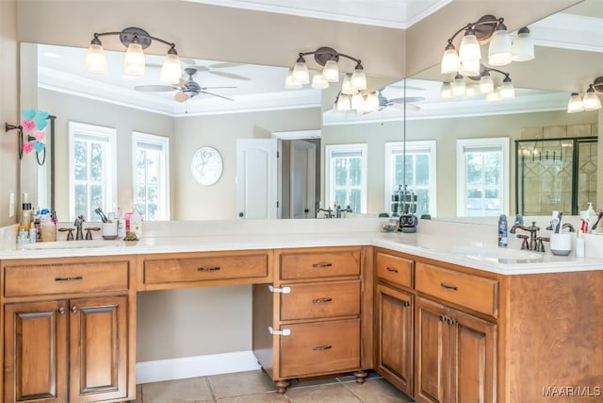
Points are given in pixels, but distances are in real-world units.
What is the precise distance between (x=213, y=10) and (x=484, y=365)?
248 centimetres

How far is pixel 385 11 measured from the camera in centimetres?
325

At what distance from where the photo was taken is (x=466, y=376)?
6.60 feet

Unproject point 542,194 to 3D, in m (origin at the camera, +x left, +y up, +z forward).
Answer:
(-1.20, 0.03, 2.33)

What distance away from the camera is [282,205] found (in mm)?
3143

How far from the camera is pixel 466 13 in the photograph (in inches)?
107

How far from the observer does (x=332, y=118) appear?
3.26 m

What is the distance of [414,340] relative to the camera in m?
2.42

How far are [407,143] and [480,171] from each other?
730mm

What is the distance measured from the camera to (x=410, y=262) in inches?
95.9

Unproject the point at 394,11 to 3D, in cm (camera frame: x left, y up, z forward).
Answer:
(-65, 132, 326)

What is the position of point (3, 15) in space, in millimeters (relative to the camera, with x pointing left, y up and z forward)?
(1467, 913, 2301)

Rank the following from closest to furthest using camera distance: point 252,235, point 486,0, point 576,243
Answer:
point 576,243 < point 486,0 < point 252,235

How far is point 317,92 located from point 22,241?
1.99 m

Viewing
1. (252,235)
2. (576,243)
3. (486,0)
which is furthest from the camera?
(252,235)

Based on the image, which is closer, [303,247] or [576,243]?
[576,243]

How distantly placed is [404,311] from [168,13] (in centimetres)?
221

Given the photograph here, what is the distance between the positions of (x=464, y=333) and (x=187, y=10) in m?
2.39

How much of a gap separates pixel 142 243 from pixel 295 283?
2.84 ft

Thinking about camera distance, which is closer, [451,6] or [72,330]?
[72,330]

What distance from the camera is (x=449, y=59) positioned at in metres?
2.58

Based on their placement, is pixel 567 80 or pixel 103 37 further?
pixel 103 37

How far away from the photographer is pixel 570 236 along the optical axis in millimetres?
2055
